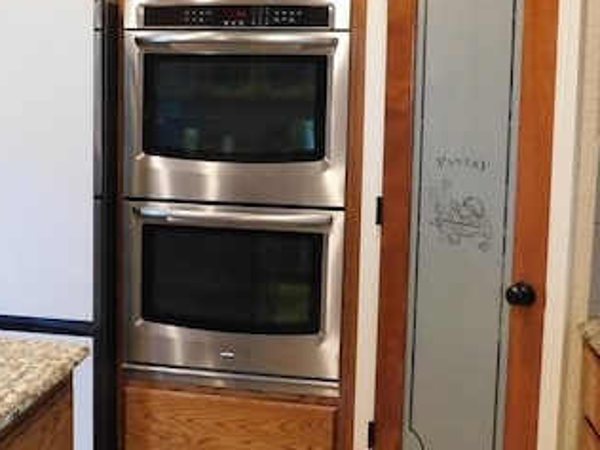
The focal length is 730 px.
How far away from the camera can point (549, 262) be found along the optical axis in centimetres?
190

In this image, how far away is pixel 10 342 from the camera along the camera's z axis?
4.68ft

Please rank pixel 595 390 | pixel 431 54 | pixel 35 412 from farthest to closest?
pixel 431 54 → pixel 595 390 → pixel 35 412

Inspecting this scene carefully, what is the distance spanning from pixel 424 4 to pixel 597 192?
70 centimetres

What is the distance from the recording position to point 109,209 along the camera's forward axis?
239 centimetres

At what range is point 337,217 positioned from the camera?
2.31 m

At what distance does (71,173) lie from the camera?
7.26 feet

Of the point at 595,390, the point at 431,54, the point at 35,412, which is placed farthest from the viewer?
the point at 431,54

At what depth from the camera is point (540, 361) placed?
195 centimetres

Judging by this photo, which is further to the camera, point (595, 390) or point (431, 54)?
point (431, 54)

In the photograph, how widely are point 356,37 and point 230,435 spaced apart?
136 cm

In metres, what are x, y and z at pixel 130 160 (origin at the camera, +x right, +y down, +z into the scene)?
(-0.57, -0.21, 2.36)

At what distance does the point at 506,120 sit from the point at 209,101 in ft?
2.97

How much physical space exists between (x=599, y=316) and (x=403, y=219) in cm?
59

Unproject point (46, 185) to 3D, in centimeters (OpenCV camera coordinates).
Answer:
(-80, -12, 223)

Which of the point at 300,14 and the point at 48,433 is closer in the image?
the point at 48,433

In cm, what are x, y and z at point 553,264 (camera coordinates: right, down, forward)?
(62, 9, 190)

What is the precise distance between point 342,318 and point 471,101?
796 mm

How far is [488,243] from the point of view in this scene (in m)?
2.04

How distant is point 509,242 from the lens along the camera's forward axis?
199cm

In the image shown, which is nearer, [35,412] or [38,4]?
[35,412]

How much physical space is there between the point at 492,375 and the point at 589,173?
0.61 meters

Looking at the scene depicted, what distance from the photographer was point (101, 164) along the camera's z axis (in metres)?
2.29
